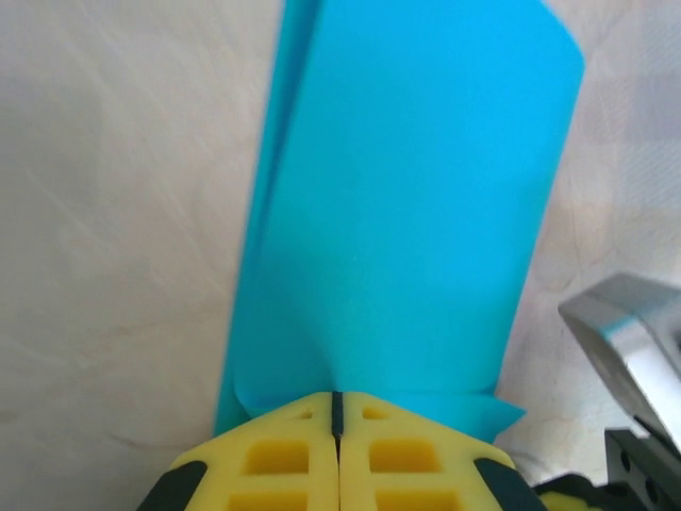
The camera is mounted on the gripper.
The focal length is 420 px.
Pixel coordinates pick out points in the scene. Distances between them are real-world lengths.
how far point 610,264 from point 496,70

Around 0.128 metres.

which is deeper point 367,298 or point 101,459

Point 367,298.

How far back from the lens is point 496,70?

Around 0.110 metres.

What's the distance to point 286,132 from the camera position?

Around 0.076 metres.

